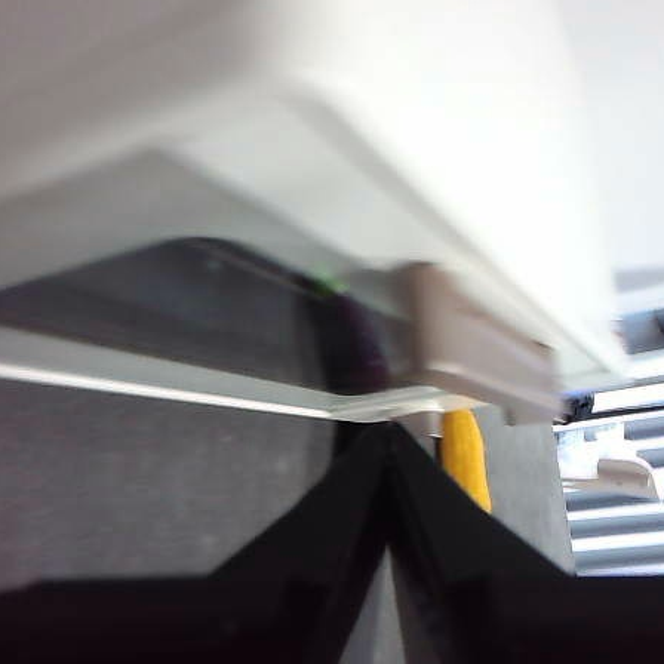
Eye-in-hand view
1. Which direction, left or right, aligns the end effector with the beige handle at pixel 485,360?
right
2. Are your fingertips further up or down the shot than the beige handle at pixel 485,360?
down
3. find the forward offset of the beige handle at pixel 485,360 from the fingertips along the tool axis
5.9 centimetres
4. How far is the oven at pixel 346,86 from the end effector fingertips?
6.7 centimetres
